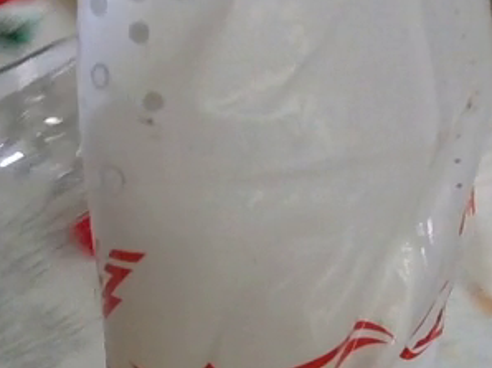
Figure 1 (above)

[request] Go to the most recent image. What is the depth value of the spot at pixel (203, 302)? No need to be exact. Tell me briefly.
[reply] 7 centimetres, roughly.
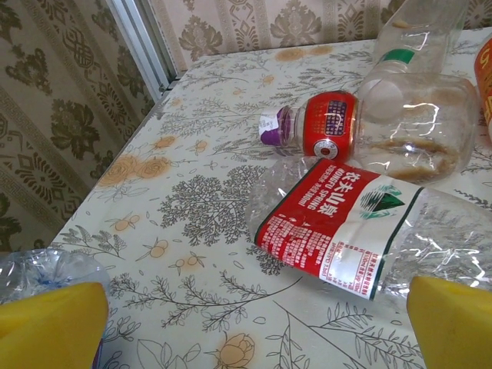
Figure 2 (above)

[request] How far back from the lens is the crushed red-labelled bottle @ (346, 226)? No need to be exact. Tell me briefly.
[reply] It's roughly 15 centimetres from the lens.
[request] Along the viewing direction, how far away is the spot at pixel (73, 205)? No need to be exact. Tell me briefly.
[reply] 35 centimetres, roughly.
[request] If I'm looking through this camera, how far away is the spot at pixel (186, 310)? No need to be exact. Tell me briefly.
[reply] It's 18 centimetres away.
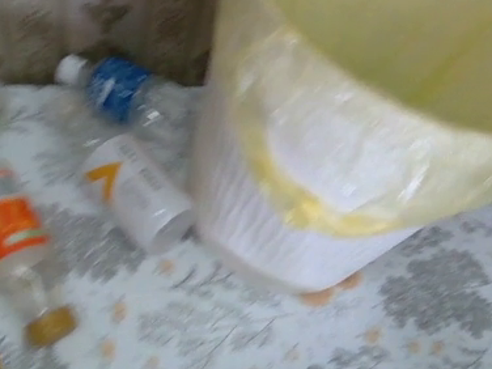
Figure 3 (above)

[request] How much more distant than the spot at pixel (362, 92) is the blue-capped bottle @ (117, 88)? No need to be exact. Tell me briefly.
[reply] by 27 centimetres
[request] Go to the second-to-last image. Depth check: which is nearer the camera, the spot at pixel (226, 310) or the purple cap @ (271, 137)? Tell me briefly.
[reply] That's the spot at pixel (226, 310).
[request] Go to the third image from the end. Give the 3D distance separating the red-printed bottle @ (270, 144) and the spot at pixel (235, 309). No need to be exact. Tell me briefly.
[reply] Straight line: 2 centimetres.
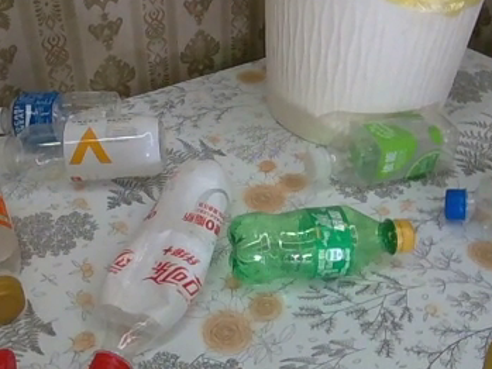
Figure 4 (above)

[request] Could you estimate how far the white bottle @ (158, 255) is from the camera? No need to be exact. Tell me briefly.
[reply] Approximately 46 centimetres.
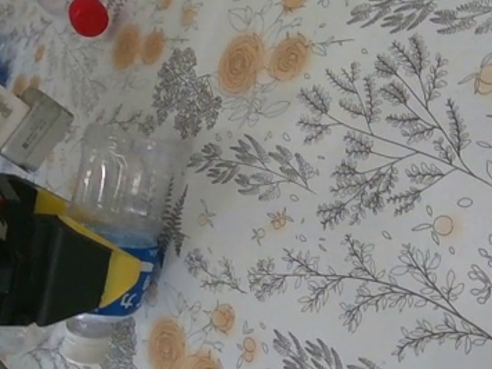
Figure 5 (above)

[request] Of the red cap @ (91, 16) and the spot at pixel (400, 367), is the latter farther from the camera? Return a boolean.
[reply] false
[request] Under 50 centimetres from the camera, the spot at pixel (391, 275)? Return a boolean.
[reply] true
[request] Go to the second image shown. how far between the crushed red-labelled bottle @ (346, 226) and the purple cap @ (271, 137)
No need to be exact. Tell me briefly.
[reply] Just about 12 centimetres.
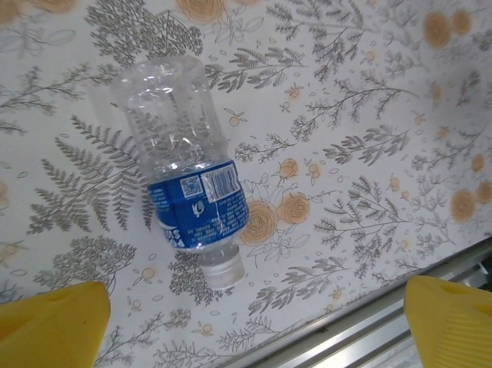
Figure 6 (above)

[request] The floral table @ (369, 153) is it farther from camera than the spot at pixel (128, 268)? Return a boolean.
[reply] true
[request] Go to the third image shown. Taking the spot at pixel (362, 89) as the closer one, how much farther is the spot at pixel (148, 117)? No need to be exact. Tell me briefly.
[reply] 27 centimetres more distance.
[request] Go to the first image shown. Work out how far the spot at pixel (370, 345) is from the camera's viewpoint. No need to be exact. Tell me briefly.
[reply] Estimated at 8 centimetres.
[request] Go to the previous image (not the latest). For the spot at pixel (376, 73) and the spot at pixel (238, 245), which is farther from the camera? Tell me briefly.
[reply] The spot at pixel (238, 245), it's more distant.
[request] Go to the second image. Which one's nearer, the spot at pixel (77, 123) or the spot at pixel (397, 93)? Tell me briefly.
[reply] It's the spot at pixel (397, 93).
